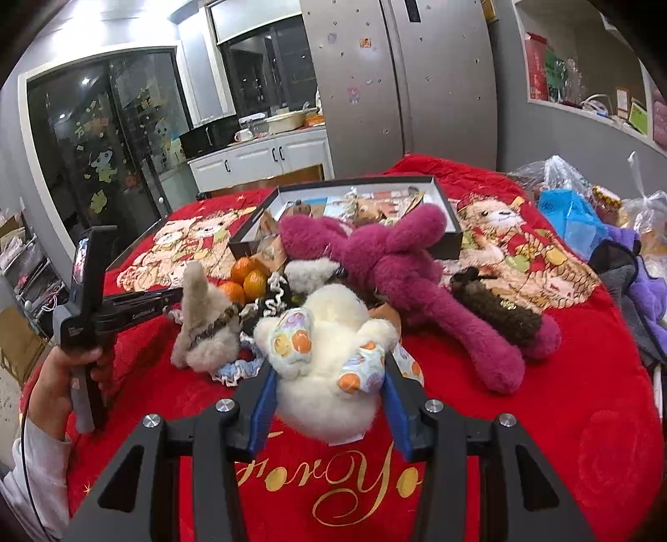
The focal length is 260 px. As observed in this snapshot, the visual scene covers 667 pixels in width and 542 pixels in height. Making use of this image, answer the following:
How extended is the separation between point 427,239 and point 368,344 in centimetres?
10.6

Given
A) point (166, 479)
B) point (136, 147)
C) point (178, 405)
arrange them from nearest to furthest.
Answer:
point (166, 479), point (178, 405), point (136, 147)

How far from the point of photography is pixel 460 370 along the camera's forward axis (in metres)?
0.183

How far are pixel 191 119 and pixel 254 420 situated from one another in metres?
2.708

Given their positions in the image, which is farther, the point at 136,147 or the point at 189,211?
the point at 136,147

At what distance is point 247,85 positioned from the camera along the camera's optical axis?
66.78 inches

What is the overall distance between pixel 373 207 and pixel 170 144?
7.558 feet

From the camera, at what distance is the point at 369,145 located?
1.152m

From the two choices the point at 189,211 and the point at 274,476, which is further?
the point at 189,211

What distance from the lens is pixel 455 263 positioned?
285 mm

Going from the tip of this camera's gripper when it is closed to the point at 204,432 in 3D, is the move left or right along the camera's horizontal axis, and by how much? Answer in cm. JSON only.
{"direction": "left", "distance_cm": 3.8}

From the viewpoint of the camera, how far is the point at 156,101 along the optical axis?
141.9cm

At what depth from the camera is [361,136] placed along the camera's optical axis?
1128 millimetres

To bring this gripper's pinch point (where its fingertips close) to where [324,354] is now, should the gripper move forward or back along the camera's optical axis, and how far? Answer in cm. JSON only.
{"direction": "back", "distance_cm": 2.2}

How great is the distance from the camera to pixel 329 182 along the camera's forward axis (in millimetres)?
467

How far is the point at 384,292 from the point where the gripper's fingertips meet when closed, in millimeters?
89

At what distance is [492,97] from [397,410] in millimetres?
1413

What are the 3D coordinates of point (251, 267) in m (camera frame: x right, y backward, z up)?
(-0.095, -0.307, 0.026)

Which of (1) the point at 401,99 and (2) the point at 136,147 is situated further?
(2) the point at 136,147

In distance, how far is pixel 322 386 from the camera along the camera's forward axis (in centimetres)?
9.9

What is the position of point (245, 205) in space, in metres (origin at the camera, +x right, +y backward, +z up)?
(-0.194, -0.556, 0.192)

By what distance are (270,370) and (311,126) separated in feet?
6.231

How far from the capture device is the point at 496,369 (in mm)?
149

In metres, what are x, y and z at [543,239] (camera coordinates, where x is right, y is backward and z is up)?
(0.294, -0.255, 0.067)

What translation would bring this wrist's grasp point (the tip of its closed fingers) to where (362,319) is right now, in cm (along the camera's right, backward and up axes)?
(1.7, -0.4, 2.0)

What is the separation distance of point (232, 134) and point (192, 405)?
219.2cm

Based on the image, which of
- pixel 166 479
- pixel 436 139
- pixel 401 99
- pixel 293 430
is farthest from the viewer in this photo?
pixel 436 139
